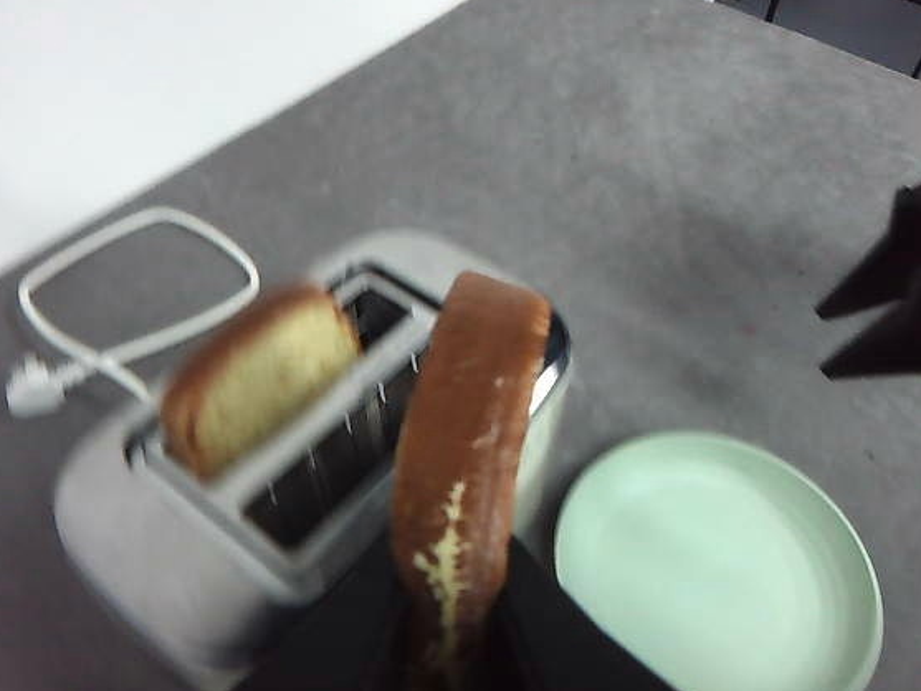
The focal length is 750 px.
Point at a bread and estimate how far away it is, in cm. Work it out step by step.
Location: (463, 458)
Endpoints: (392, 504), (512, 527)
Span in pixels = √((512 − 392)² + (527 − 504)²) = 122 px
True span ≈ 1.5 cm
Distance from the camera = focal length × true span / span in pixels = 750 × 1.5 / 122 = 9.2 cm
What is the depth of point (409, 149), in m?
0.791
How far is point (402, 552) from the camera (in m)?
0.092
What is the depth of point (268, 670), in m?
0.078
